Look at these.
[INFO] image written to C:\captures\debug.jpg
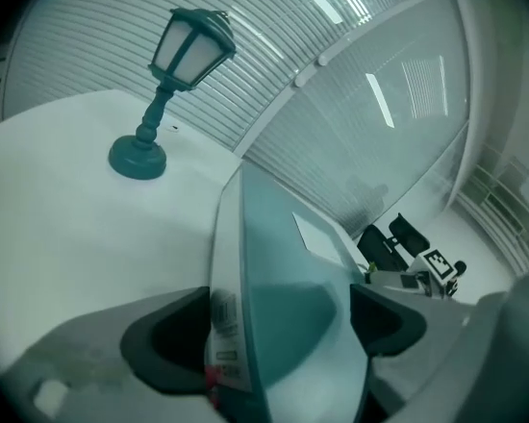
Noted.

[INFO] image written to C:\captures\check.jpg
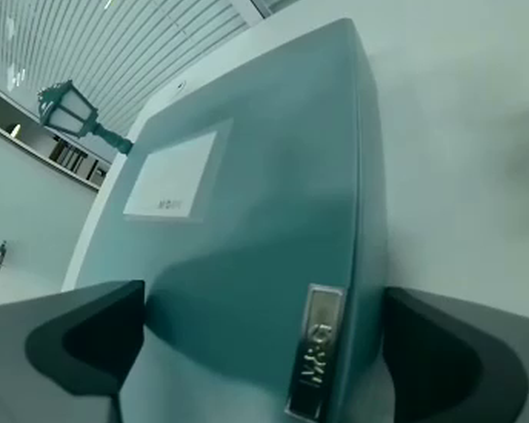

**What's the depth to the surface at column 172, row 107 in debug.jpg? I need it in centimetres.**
31.4 cm

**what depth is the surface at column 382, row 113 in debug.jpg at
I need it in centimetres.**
40.5 cm

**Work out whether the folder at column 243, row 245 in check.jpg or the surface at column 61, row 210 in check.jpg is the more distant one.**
The surface at column 61, row 210 in check.jpg

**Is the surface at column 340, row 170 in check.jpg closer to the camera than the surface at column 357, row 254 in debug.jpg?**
Yes

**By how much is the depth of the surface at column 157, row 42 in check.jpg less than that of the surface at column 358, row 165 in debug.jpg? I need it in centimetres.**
15.1 cm

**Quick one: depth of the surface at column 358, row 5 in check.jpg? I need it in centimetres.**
19.6 cm

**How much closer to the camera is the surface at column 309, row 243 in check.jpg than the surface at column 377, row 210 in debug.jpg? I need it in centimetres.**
75.6 cm

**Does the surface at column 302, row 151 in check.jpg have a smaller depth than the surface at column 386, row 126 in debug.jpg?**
Yes

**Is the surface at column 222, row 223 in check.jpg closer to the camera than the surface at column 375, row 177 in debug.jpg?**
Yes

